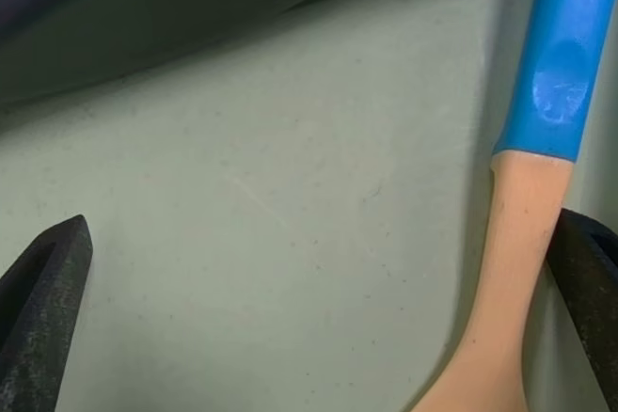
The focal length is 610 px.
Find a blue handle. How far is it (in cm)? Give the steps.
Location: (542, 126)
Opposite edges: (528, 25), (603, 44)
Apparent span = √((603 - 528)² + (44 - 25)²) = 77 px
Real span ≈ 1.4 cm
Depth = focal length × real span / apparent span = 610 × 1.4 / 77 = 11.1 cm
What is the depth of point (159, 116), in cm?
13.5
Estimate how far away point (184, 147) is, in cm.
13.4
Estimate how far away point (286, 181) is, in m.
0.131
